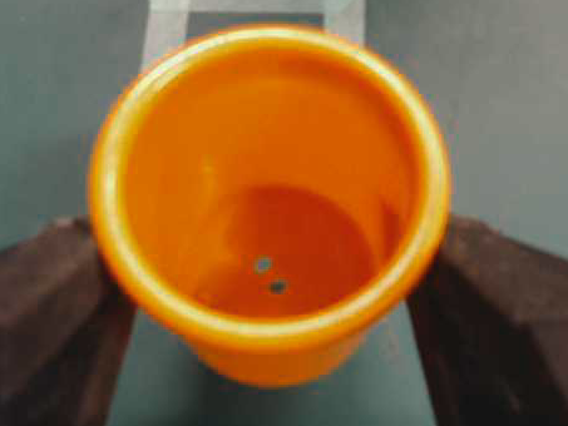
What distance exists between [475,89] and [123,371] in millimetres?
118

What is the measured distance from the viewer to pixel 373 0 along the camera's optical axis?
23.2 centimetres

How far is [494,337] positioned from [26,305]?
6.3 centimetres

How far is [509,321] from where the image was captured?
0.341 ft

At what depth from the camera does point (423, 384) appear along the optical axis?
0.183 metres

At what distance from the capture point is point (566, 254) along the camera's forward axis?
0.196 m

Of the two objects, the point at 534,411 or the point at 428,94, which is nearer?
the point at 534,411

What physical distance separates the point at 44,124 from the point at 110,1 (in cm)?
4.5

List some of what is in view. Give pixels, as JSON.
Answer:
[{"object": "cup", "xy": [268, 208]}]

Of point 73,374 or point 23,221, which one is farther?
point 23,221

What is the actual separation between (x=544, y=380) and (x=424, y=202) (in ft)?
0.127

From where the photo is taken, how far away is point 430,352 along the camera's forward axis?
144 millimetres

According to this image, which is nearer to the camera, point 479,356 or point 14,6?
point 479,356

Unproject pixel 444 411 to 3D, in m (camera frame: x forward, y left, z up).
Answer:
(0.137, -0.027, -0.034)

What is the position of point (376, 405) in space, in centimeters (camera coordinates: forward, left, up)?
(18.2, -2.1, -4.3)

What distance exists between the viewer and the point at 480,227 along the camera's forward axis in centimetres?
13.9

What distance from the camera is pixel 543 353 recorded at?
0.092 metres

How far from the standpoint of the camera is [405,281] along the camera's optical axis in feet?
0.390
